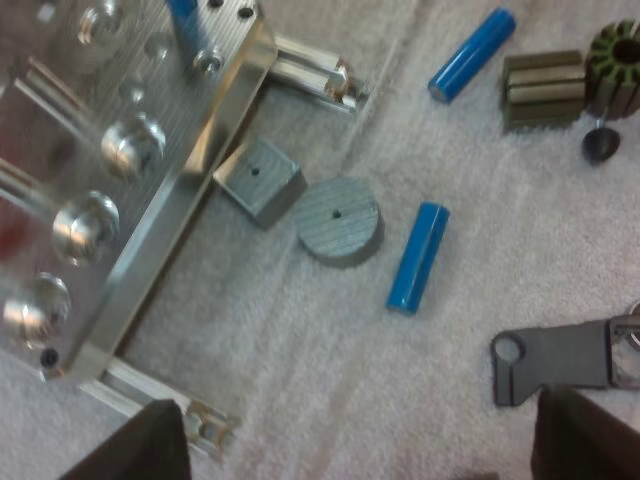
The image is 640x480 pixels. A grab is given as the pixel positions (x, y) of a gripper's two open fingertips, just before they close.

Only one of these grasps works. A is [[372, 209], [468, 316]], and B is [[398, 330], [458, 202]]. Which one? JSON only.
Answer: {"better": "B", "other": "blocked"}

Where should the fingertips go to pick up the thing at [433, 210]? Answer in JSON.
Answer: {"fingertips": [[381, 323], [453, 199]]}

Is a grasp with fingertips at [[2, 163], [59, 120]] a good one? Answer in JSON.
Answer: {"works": false, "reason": "slips"}

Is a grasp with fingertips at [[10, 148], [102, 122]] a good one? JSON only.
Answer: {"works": false, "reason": "misses"}

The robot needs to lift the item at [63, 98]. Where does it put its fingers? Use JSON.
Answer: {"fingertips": [[27, 99], [81, 92]]}

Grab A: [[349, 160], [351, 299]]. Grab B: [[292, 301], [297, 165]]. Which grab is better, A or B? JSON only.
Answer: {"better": "A", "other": "slips"}

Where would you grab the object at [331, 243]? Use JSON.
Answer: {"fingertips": [[292, 255], [393, 199]]}

